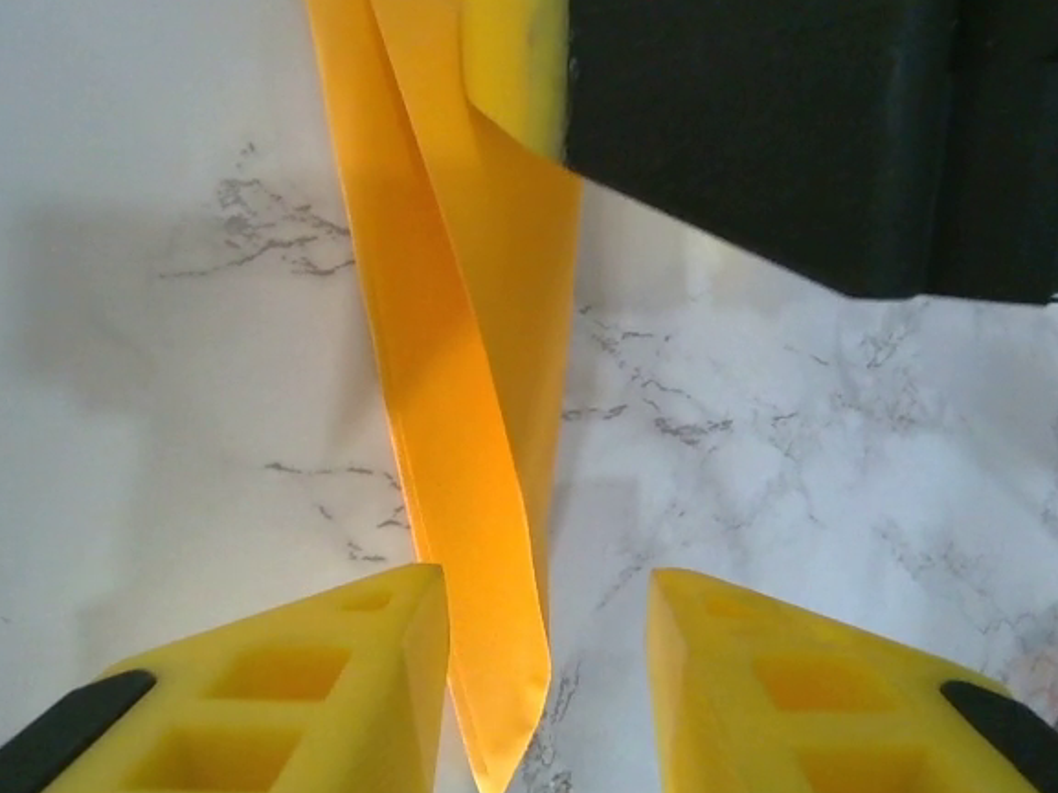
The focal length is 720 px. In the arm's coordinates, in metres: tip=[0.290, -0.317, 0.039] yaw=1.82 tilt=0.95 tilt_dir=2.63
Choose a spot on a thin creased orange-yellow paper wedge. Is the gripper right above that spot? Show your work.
Thin creased orange-yellow paper wedge: at (463, 219)
Where the gripper would land: (439, 580)
Gap right in the picture ≈ -0.006 m (measured parallel to the ground, though from here the point appears right of the landing spot)
Gap up in the picture ≈ 0.053 m
Picture right, in the arm's axes = (cos(yaw), sin(yaw)) = (cos(1.82), sin(1.82)) = (-0.247, 0.969)
Picture up, in the arm's axes = (-sin(yaw), cos(yaw)) = (-0.969, -0.247)
Move = gap right × picture right + gap up × picture up = -0.006 × (-0.247, 0.969) + 0.053 × (-0.969, -0.247) = (-0.050, -0.019) m
Goal = tip + move = (0.290, -0.317) + (-0.050, -0.019) = (0.240, -0.336) m
Distance to move = √((-0.050)² + (-0.019)²) = 0.053 m
Lined up (within 0.02 m)? 0.053 ≥ 0.02, so no
